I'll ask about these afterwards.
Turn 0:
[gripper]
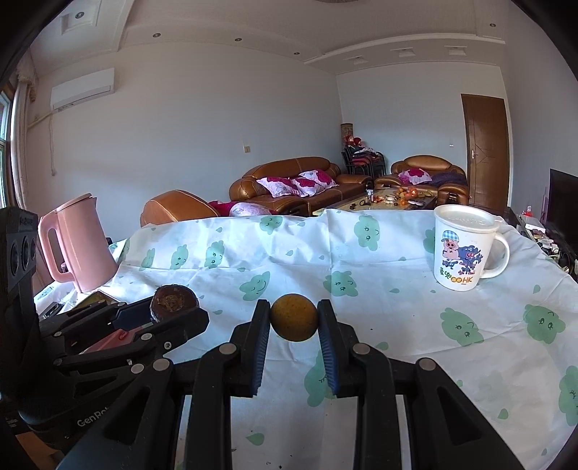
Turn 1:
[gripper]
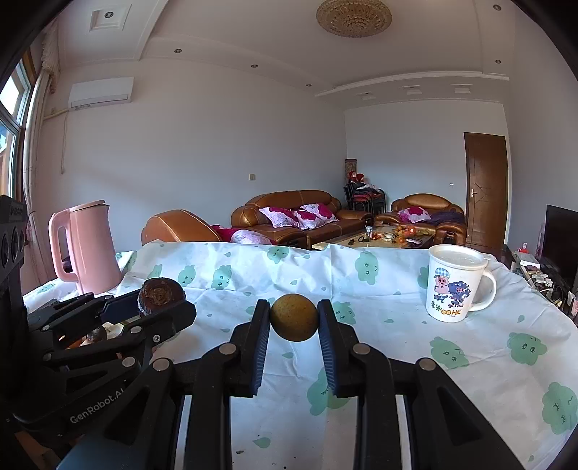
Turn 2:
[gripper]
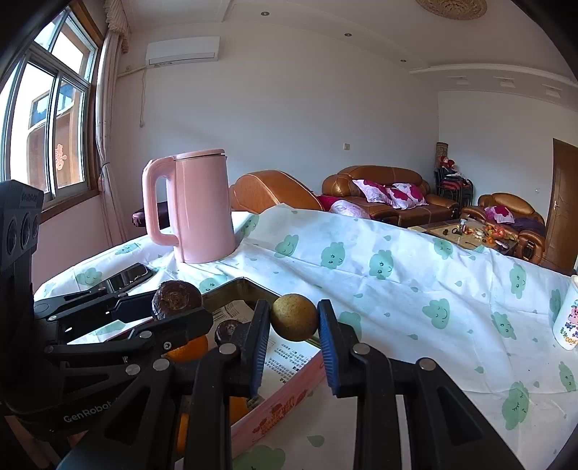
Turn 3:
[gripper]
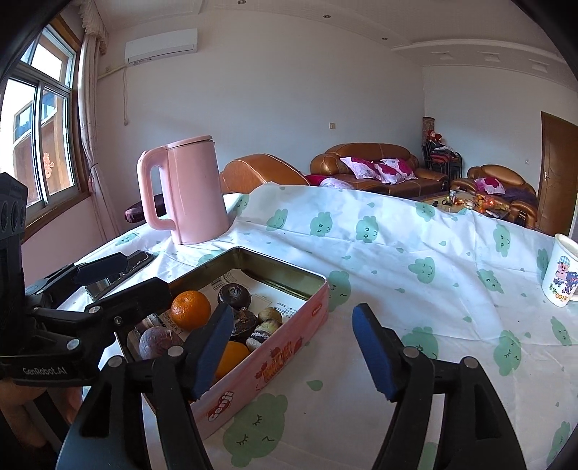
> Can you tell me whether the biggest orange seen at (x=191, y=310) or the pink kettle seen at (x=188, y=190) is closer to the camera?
biggest orange
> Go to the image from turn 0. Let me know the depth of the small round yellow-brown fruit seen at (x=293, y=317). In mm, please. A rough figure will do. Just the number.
108
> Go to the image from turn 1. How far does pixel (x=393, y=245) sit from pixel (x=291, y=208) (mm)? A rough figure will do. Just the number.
1692
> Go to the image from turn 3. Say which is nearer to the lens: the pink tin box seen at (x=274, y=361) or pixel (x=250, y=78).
pink tin box seen at (x=274, y=361)
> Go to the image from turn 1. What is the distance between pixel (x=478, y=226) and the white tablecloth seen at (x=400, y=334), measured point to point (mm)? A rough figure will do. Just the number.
4172
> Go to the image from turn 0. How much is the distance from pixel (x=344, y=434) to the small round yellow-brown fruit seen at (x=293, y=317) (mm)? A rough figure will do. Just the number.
104
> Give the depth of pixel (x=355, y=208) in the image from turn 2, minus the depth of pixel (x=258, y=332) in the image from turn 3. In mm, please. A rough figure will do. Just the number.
1292
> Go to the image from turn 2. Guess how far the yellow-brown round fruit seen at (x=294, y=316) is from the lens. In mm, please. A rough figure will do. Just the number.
107
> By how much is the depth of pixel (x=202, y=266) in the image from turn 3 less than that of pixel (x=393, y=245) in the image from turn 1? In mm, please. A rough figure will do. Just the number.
1527
